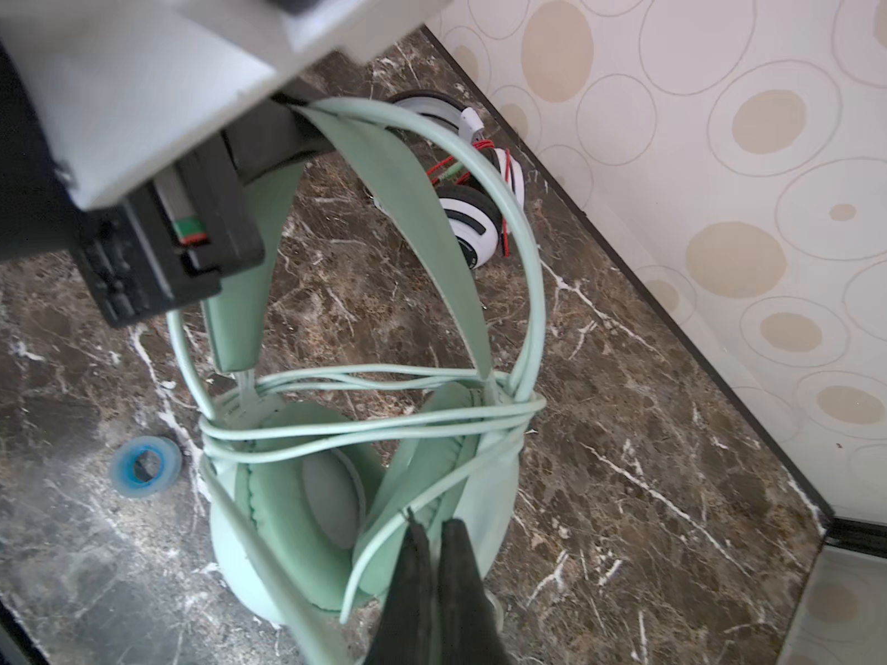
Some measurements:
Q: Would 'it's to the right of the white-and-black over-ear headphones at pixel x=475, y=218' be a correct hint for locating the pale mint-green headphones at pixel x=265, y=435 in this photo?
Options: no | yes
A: no
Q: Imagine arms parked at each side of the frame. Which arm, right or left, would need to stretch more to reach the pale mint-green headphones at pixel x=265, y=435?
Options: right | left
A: right
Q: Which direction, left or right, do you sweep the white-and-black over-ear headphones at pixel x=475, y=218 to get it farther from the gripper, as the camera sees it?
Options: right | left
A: right
